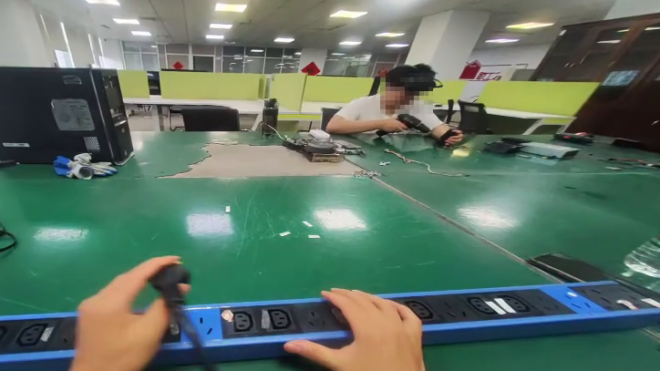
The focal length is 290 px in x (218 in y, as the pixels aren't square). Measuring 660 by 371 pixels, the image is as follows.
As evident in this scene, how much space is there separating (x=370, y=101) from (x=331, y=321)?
1829 mm

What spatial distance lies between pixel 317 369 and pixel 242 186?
0.59 meters

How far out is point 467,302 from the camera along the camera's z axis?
1.366 ft

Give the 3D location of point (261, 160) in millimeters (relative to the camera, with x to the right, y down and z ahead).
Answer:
(-244, -122, 1044)

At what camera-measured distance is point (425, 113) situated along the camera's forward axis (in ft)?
6.06

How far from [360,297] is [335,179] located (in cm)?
64.7

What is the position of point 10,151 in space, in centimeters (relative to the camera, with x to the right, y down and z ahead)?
(-104.2, -16.9, 69.3)

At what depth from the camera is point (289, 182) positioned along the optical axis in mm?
864

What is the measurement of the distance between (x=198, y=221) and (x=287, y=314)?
333mm

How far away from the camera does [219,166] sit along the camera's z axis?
0.94 m

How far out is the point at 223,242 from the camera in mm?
491

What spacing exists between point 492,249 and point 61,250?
0.80 m

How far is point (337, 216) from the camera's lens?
68.6 centimetres

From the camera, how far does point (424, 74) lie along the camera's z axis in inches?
69.65

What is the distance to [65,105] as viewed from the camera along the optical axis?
2.243ft

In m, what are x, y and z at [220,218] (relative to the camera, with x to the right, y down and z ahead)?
(-0.227, 0.093, 0.576)

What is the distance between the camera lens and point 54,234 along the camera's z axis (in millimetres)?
397
